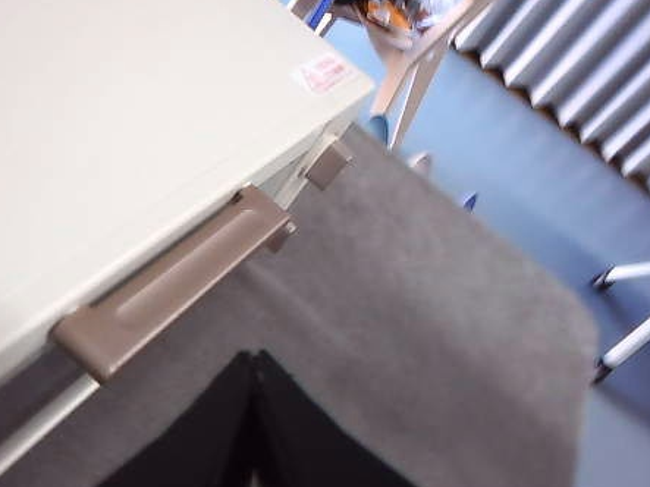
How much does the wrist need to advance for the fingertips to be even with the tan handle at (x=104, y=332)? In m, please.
0.11 meters
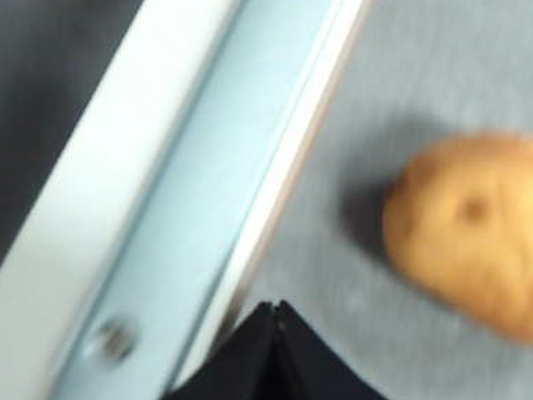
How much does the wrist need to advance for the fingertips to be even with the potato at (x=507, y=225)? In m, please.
0.07 meters
